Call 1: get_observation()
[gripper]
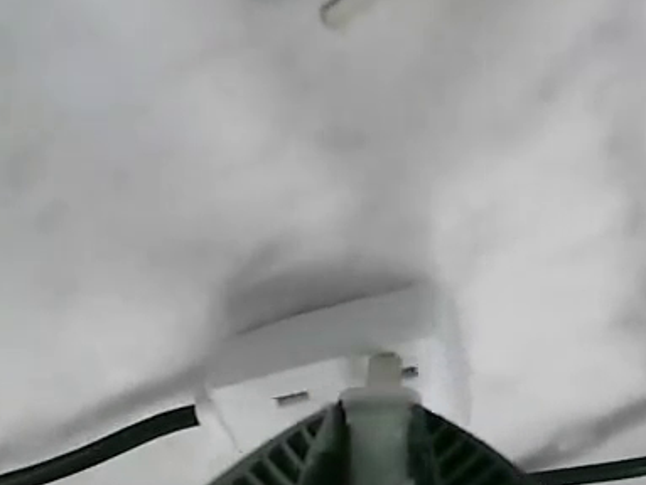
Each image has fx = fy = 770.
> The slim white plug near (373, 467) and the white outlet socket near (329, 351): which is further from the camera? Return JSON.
{"result": "white outlet socket"}
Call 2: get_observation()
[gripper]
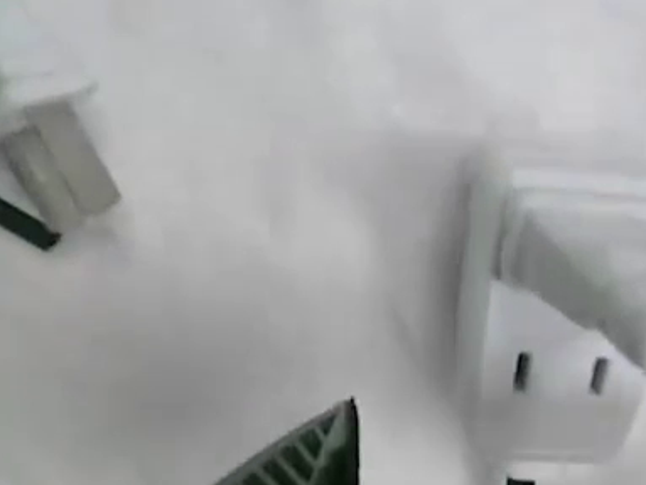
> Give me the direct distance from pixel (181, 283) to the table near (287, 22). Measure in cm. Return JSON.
{"result_cm": 4.9}
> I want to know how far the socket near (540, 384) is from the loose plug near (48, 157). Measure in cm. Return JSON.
{"result_cm": 8.8}
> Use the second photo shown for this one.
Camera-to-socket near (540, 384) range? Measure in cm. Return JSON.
{"result_cm": 12.7}
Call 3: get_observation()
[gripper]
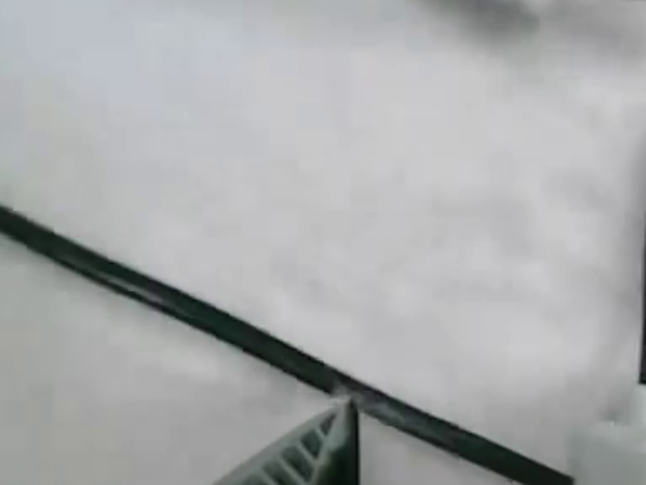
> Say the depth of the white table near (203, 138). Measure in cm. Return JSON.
{"result_cm": 13.7}
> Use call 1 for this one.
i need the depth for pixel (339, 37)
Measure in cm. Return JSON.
{"result_cm": 14.2}
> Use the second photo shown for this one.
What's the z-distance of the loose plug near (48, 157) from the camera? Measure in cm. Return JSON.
{"result_cm": 12.4}
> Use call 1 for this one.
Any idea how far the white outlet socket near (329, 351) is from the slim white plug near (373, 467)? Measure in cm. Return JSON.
{"result_cm": 4.0}
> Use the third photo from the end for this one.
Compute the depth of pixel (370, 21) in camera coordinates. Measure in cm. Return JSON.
{"result_cm": 13.8}
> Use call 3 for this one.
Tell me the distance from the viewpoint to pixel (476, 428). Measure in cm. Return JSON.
{"result_cm": 14.1}
